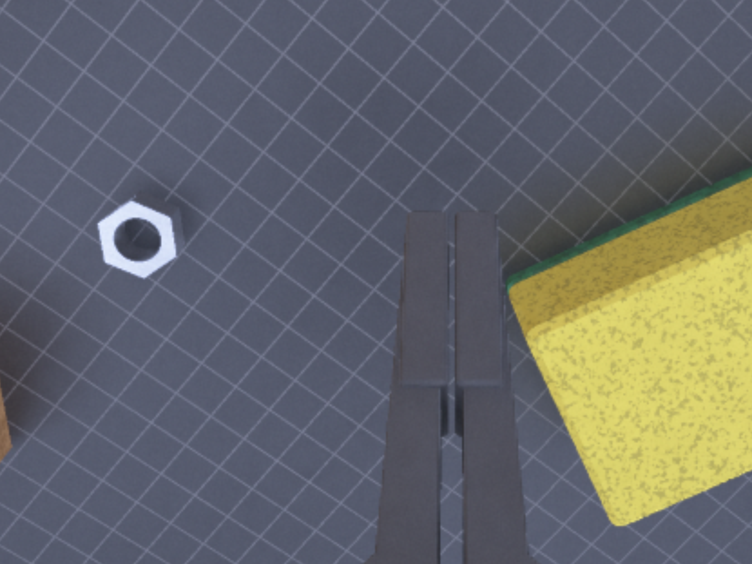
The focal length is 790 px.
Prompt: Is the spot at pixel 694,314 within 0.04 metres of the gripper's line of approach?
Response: No.

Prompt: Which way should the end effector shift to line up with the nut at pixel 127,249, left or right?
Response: Left.

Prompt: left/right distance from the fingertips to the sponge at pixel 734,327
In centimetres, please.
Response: 7.4 centimetres right.

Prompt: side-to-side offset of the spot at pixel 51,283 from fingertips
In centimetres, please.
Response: 11.4 centimetres left.

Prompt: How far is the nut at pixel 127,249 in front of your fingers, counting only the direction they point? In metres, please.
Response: 0.048 metres.

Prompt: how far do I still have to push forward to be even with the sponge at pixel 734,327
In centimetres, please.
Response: 2.4 centimetres.

